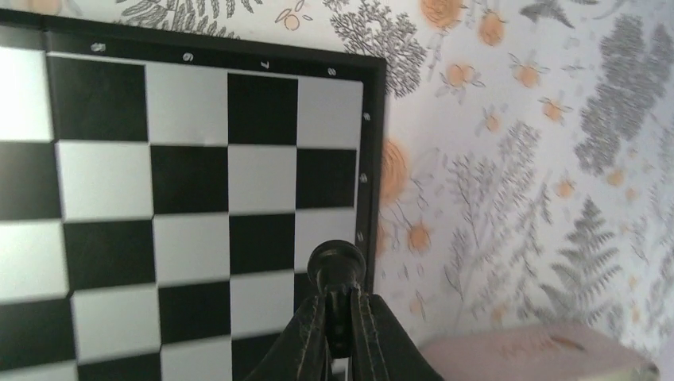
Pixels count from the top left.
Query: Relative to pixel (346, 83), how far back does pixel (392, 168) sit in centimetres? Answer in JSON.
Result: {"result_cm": 3.7}
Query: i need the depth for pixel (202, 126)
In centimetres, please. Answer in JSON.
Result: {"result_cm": 14.7}
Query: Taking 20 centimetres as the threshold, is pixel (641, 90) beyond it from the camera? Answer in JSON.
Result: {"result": true}
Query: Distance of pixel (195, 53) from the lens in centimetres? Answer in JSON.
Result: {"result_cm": 14.1}
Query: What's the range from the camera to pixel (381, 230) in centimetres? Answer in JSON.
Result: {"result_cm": 20.8}
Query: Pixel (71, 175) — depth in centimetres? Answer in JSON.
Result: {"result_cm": 13.4}
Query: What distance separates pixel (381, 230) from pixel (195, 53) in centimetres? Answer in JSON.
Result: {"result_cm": 13.5}
